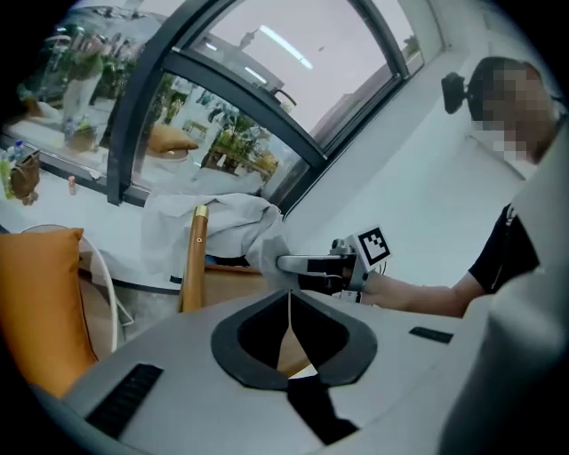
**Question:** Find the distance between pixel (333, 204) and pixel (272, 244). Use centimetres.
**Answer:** 49 cm

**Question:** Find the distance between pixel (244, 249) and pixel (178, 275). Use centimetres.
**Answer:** 29 cm

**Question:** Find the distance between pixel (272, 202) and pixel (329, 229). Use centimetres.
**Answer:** 49 cm

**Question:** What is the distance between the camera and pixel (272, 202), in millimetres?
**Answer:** 956 mm

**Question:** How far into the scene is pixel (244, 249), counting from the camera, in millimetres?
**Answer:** 561 mm

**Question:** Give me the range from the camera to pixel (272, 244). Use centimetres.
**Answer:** 23 cm

